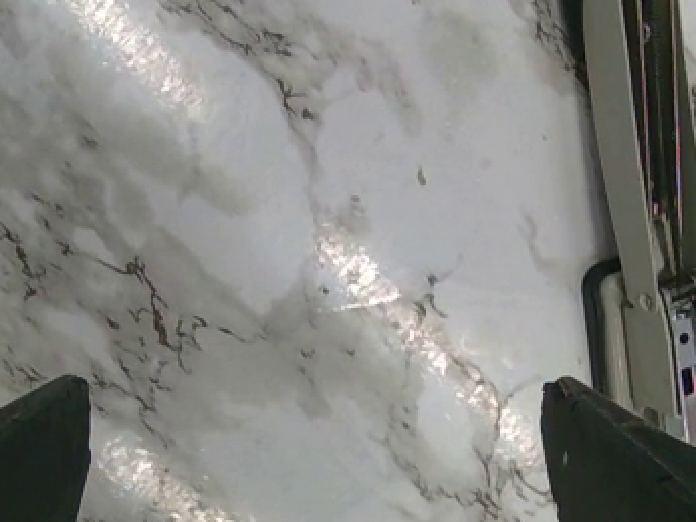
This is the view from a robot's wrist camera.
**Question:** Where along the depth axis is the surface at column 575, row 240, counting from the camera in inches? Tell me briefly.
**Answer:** Depth: 10.6 inches.

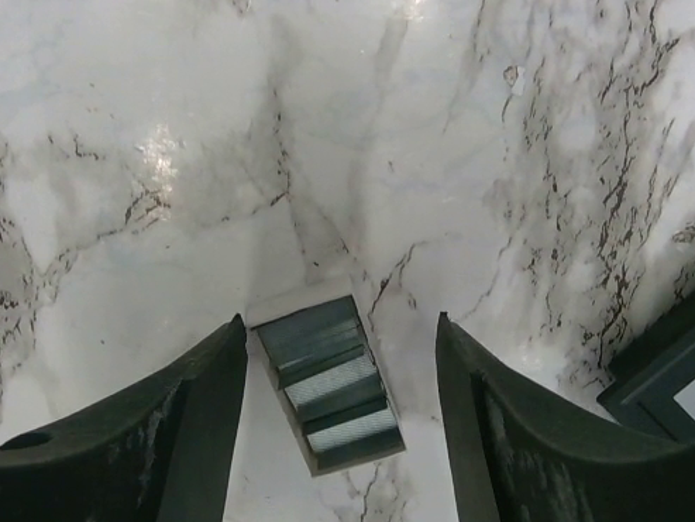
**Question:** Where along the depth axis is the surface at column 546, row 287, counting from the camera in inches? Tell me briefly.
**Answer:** Depth: 6.3 inches.

